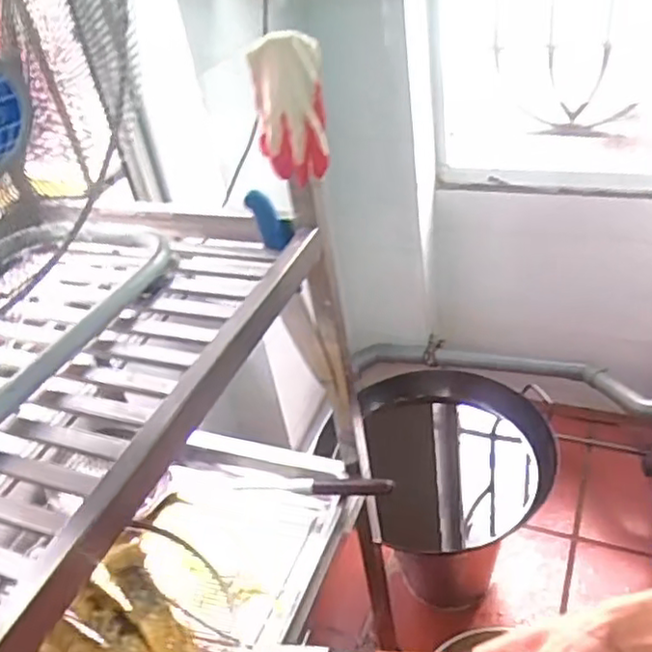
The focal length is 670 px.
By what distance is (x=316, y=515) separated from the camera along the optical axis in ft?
3.537

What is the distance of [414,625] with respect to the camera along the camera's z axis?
62.31 inches

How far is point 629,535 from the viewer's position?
164.0 centimetres

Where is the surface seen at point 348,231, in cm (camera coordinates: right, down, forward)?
(5.5, -22.8, 161.6)

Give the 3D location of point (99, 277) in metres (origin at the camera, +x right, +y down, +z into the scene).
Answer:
(-0.280, -0.060, 0.826)

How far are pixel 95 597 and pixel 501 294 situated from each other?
1.307m

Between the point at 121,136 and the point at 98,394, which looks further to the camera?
the point at 121,136

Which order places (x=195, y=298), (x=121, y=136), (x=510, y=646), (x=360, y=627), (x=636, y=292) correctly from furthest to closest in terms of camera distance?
(x=636, y=292) > (x=360, y=627) > (x=121, y=136) > (x=195, y=298) > (x=510, y=646)

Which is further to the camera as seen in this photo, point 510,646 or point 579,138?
point 579,138

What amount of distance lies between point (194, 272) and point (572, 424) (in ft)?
4.634

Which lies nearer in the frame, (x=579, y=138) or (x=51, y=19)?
(x=51, y=19)

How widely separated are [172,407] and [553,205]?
1.344 meters

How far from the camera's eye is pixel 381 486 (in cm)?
100.3

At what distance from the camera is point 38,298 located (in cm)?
83.8

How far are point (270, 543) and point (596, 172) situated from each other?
1.180 meters

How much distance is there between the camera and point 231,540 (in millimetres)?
1134

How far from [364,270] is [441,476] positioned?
0.959 meters

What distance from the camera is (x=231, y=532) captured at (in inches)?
44.58

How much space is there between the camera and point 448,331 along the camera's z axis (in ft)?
6.035

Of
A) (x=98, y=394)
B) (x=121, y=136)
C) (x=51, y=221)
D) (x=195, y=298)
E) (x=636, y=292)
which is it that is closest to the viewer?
(x=98, y=394)

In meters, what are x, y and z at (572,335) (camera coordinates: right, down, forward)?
(0.652, 0.024, 1.765)

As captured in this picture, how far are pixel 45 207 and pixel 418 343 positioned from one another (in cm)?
114.8

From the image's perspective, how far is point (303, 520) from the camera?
110.8cm
